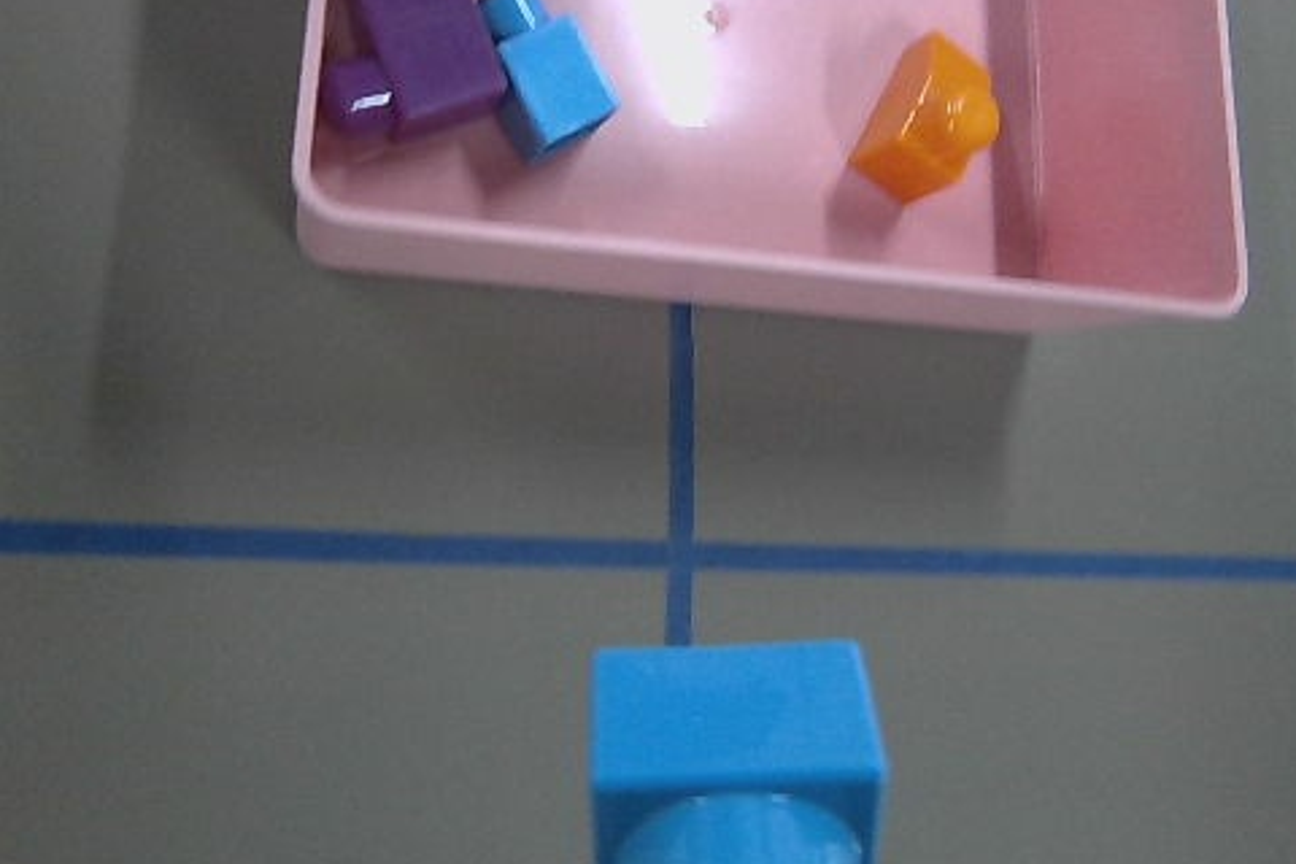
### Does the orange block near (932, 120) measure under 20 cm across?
yes

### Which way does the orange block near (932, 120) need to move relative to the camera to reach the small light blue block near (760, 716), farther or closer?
closer

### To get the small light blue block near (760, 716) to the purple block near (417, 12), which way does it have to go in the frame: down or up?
up

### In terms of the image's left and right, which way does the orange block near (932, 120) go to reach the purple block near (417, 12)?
left

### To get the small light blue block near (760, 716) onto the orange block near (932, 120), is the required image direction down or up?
up

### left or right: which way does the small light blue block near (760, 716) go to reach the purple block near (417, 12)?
left

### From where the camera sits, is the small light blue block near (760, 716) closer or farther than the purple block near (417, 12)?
closer

